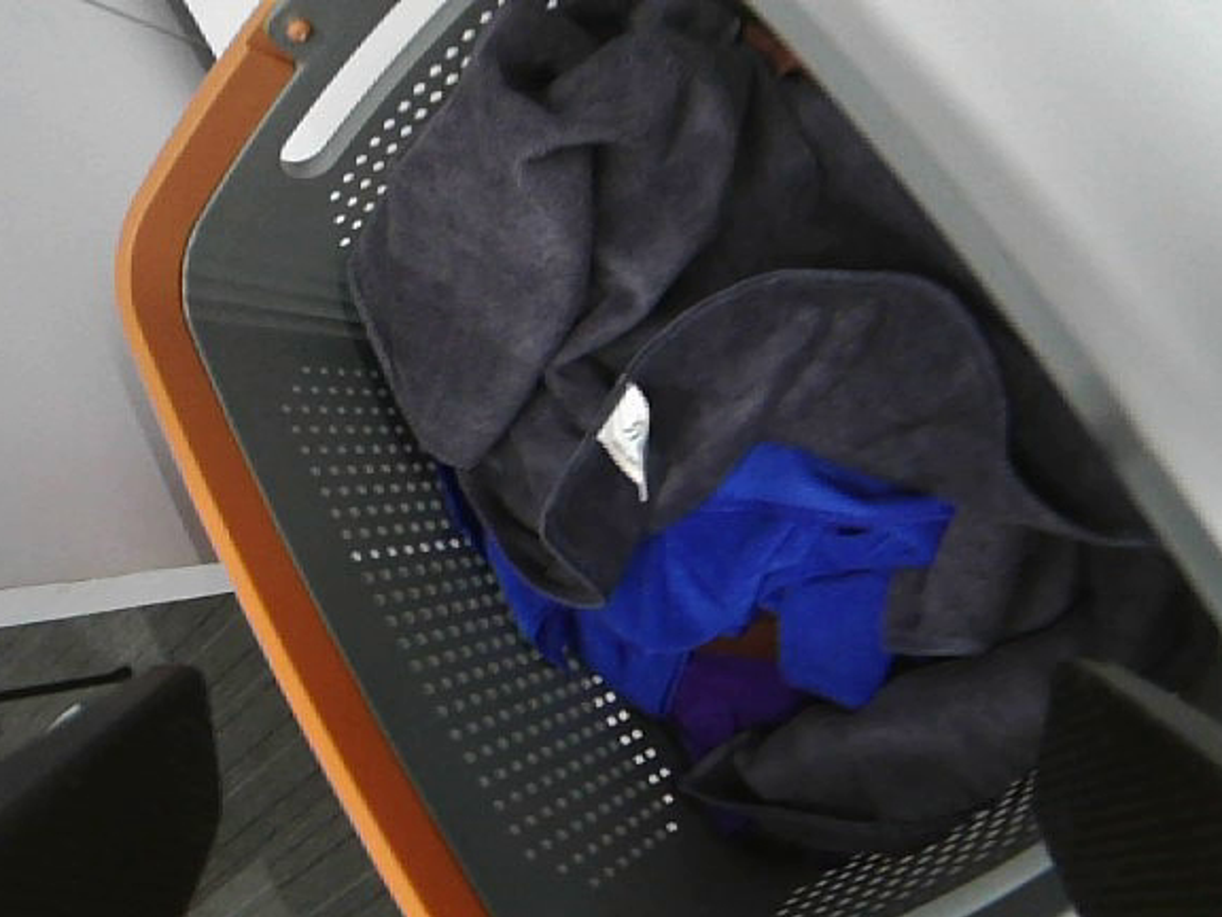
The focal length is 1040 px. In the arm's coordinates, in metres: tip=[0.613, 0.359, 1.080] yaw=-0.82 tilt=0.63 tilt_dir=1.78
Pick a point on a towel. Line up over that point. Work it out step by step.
Towel: at (802, 361)
Where the gripper would land: (1029, 531)
Offset right in the picture: about -0.085 m
Offset up in the picture: about 0.057 m
Picture right, in the arm's axes = (cos(yaw), sin(yaw)) = (cos(-0.82), sin(-0.82)) = (0.682, -0.731)
Picture up, in the arm's axes = (-sin(yaw), cos(yaw)) = (0.731, 0.682)
Move = offset right * picture right + offset up * picture up = -0.085 * (0.682, -0.731) + 0.057 * (0.731, 0.682) = (-0.016, 0.101) m
Target = tip + move = (0.613, 0.359) + (-0.016, 0.101) = (0.597, 0.460) m
Length of the move = sqrt((-0.016)^2 + 0.101^2) = 0.102 m
Lined up to begin with (within 0.02 m)? 0.102 >= 0.02, so no
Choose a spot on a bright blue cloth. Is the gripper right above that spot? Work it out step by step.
Bright blue cloth: at (781, 561)
Where the gripper would land: (1029, 531)
Offset right in the picture: about -0.090 m
Offset up in the picture: about -0.019 m
Picture right, in the arm's axes = (cos(yaw), sin(yaw)) = (cos(-0.82), sin(-0.82)) = (0.682, -0.731)
Picture up, in the arm's axes = (-sin(yaw), cos(yaw)) = (0.731, 0.682)
Move = offset right * picture right + offset up * picture up = -0.090 * (0.682, -0.731) + (-0.019) * (0.731, 0.682) = (-0.075, 0.053) m
Target = tip + move = (0.613, 0.359) + (-0.075, 0.053) = (0.538, 0.412) m
Length of the move = sqrt((-0.075)^2 + 0.053^2) = 0.092 m
Lined up (within 0.02 m)? 0.092 >= 0.02, so no
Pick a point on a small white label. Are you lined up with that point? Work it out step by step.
Small white label: at (624, 444)
Where the gripper would land: (1029, 531)
Offset right in the picture: about -0.129 m
Offset up in the picture: about 0.026 m
Picture right, in the arm's axes = (cos(yaw), sin(yaw)) = (cos(-0.82), sin(-0.82)) = (0.682, -0.731)
Picture up, in the arm's axes = (-sin(yaw), cos(yaw)) = (0.731, 0.682)
Move = offset right * picture right + offset up * picture up = -0.129 * (0.682, -0.731) + 0.026 * (0.731, 0.682) = (-0.069, 0.112) m
Target = tip + move = (0.613, 0.359) + (-0.069, 0.112) = (0.544, 0.471) m
Length of the move = sqrt((-0.069)^2 + 0.112^2) = 0.132 m
Lined up (within 0.02 m)? 0.132 >= 0.02, so no
